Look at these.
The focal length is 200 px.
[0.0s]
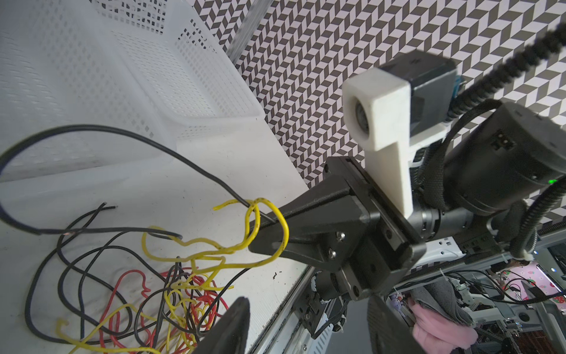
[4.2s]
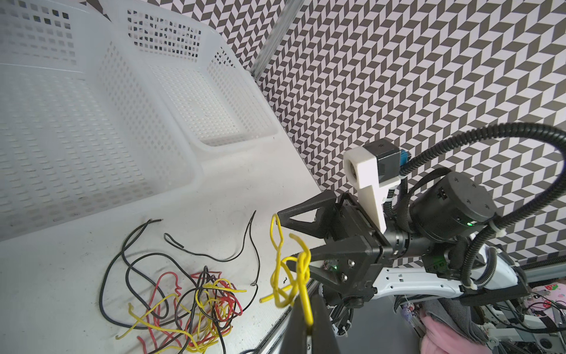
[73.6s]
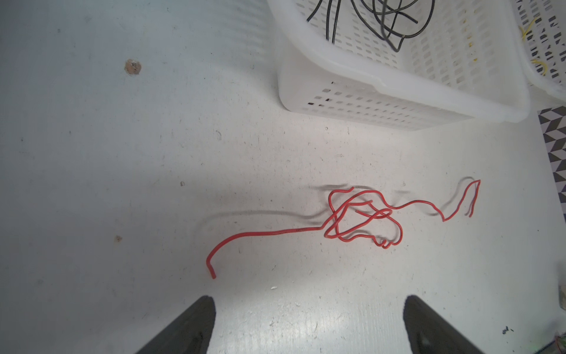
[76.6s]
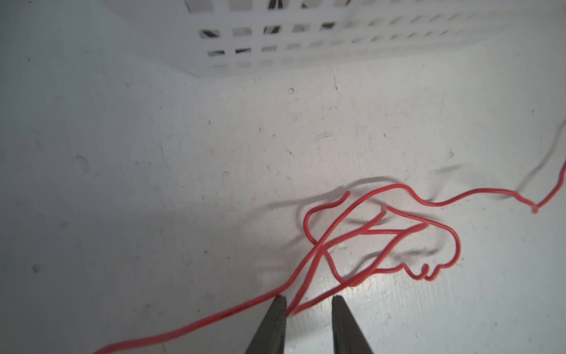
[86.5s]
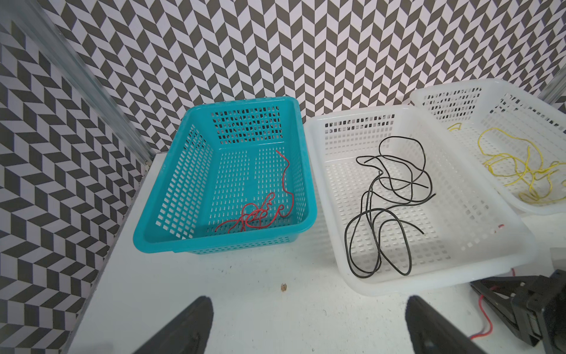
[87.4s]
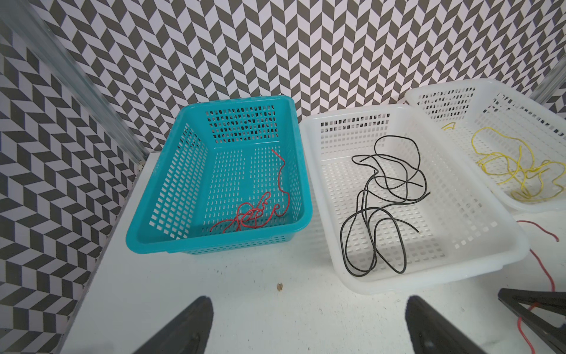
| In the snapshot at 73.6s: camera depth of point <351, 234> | 21.5 cm |
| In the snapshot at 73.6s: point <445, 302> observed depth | 25.7 cm |
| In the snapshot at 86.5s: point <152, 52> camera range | 42.0 cm |
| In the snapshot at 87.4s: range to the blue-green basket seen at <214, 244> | 28.5 cm |
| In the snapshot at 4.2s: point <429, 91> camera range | 55.2 cm |
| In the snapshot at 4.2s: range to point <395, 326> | 64.7 cm |
